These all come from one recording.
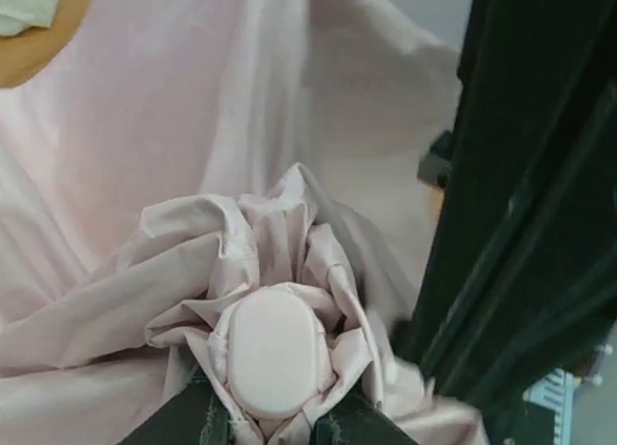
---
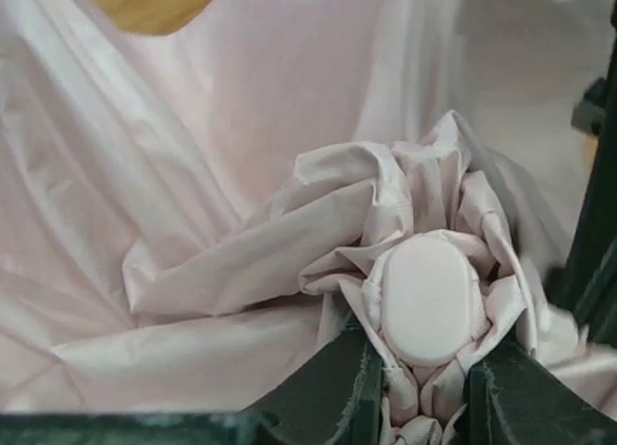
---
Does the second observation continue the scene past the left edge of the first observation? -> yes
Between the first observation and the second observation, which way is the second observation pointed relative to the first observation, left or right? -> left
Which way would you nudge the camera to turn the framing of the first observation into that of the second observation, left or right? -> left
